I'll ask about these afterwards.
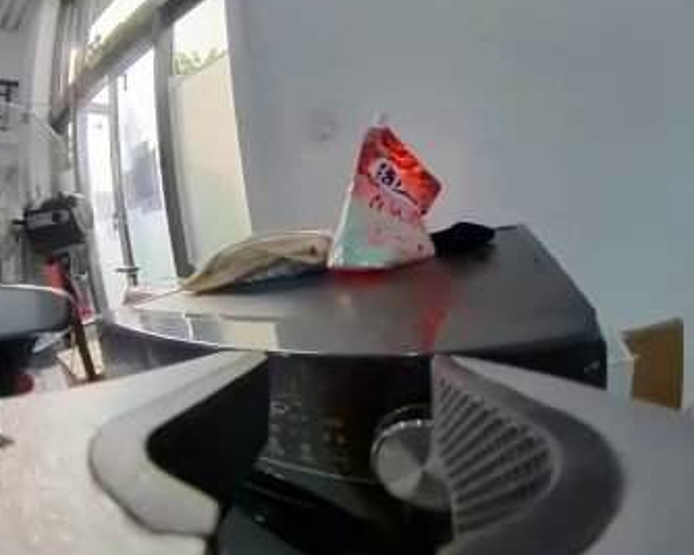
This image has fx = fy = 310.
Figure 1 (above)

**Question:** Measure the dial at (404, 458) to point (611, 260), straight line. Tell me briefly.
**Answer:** Around 88.9 cm.

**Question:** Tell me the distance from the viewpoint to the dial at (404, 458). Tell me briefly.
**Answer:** Depth: 18.5 cm.

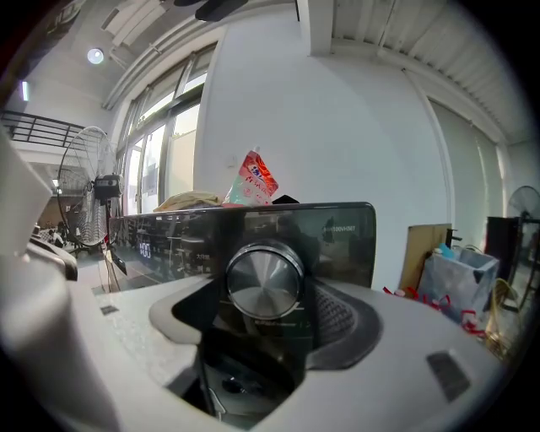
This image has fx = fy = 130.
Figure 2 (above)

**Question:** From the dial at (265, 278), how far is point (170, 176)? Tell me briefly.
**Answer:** Around 204.6 cm.

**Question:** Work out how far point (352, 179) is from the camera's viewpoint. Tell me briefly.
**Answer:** That's 75.5 cm.

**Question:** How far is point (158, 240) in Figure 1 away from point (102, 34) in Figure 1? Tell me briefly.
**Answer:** Around 201.1 cm, point to point.

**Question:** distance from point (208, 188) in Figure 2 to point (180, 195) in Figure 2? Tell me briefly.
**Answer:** My estimate is 66.0 cm.

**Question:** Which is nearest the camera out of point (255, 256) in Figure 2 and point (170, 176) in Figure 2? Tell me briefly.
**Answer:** Pretty sure it's point (255, 256) in Figure 2.

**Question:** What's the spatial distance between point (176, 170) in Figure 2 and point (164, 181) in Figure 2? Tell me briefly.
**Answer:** ~30.0 cm

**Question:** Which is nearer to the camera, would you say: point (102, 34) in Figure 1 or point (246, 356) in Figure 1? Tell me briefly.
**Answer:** Point (246, 356) in Figure 1 is closer to the camera.

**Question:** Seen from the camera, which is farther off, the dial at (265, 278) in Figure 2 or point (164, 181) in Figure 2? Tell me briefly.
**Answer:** The farther one is point (164, 181) in Figure 2.

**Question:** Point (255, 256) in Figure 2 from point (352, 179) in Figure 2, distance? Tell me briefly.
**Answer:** approx 93.8 cm

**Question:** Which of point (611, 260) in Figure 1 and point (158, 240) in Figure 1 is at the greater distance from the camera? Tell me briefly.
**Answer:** I think point (158, 240) in Figure 1.

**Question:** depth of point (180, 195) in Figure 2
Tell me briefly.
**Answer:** Somewhere near 37.8 cm.

